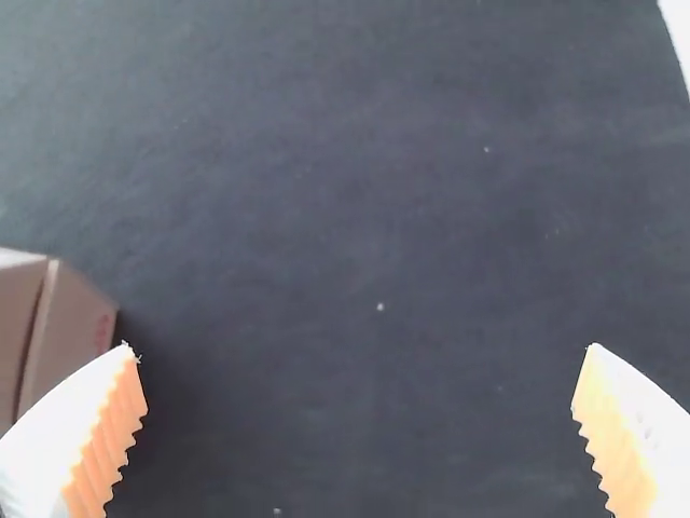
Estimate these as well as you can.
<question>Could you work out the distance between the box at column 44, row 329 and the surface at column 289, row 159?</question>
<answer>18.8 cm</answer>
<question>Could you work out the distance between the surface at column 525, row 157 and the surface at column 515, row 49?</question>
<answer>9.8 cm</answer>
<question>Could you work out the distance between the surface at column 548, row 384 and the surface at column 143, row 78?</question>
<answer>33.7 cm</answer>
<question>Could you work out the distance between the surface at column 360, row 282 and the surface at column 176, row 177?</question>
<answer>13.4 cm</answer>
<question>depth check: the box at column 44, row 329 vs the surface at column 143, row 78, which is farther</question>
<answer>The surface at column 143, row 78</answer>
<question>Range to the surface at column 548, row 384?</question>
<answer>31.9 cm</answer>
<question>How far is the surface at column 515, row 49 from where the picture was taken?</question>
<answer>40.2 cm</answer>
